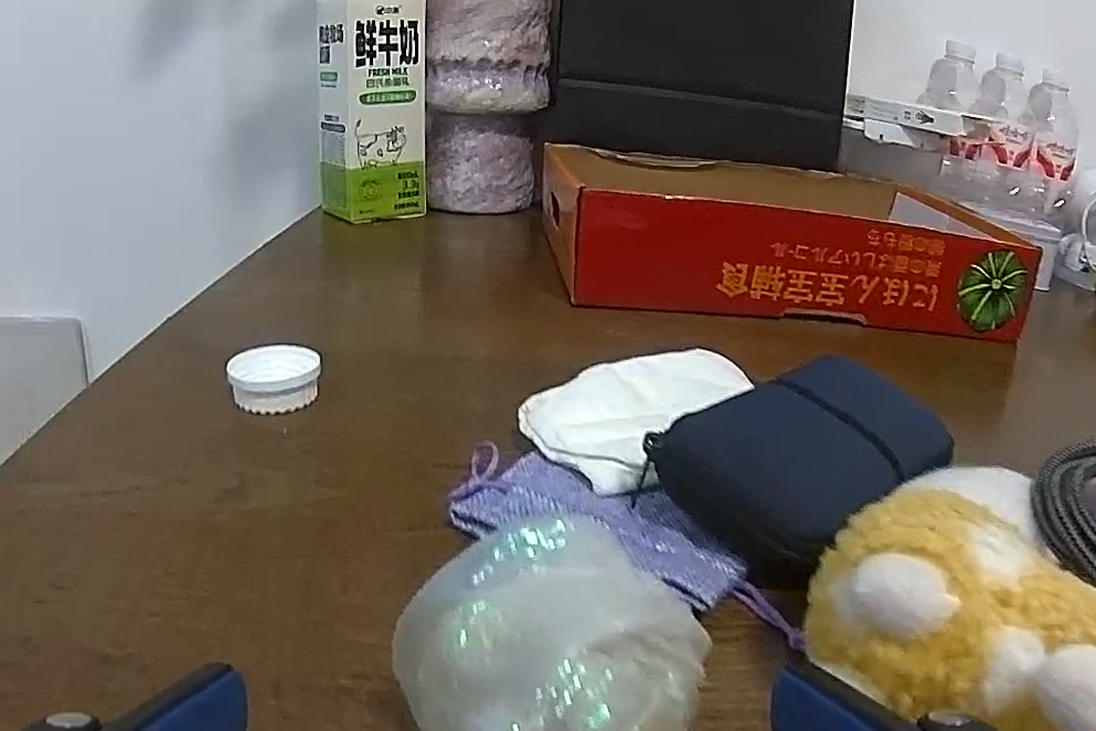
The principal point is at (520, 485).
### What would the coordinates of the yellow plush toy be in the camera's reference frame (x right, y down, z forward), in inches?
(4.2, 1.3, 6.3)

### Taking the camera as the origin, where is the iridescent pouch? Express it as x, y, z in inches along x right, y down, z forward.
(0.3, 1.5, 5.6)

